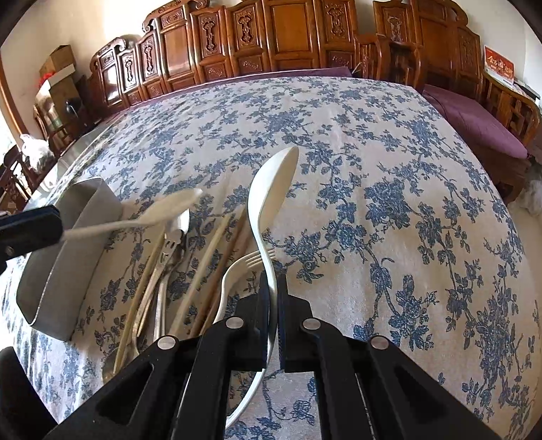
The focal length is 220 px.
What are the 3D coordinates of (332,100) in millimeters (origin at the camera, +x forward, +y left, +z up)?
(360, -117, 229)

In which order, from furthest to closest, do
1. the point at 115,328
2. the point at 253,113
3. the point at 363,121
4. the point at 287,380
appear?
the point at 253,113, the point at 363,121, the point at 115,328, the point at 287,380

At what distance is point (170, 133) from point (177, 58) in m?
1.134

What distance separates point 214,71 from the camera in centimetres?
104.0

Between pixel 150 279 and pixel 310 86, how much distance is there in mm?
483

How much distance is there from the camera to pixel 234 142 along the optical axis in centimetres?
29.5

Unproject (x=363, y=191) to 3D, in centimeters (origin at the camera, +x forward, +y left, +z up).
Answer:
(20.4, -9.2, 2.9)

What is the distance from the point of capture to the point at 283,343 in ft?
0.234

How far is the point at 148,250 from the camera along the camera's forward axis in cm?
19.7

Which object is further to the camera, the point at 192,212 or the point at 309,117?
the point at 309,117

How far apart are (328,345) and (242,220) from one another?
151 mm

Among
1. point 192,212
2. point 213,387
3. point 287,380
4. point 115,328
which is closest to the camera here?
point 213,387

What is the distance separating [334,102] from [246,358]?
413 mm

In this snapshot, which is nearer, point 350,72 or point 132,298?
point 132,298

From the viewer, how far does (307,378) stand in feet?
0.366

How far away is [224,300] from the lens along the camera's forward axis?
153 millimetres

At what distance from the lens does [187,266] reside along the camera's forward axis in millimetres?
178

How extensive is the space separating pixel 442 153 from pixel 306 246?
25.1 cm

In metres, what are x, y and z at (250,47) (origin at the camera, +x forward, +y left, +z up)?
(0.916, 0.113, 0.951)

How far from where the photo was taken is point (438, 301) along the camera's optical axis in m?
0.122

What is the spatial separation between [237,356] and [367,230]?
150mm

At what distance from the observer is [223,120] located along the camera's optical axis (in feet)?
1.175

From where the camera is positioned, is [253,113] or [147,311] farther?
[253,113]
